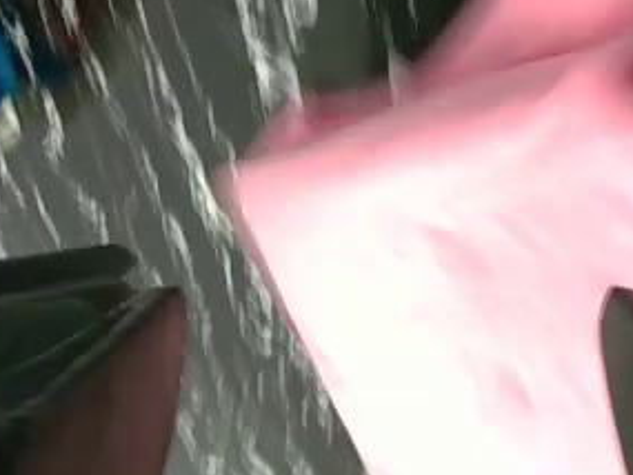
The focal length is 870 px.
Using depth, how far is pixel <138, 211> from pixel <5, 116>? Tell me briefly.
Approximately 14.2 cm.

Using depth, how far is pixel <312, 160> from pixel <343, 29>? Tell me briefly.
Approximately 5.1 cm.

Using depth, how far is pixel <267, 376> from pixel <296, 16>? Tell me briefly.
Approximately 24.7 cm.

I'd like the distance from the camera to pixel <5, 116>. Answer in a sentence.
I'd estimate 60.6 cm.

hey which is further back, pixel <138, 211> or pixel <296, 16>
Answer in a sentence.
I think pixel <138, 211>.

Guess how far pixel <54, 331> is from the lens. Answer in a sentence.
I'd estimate 32.4 cm.

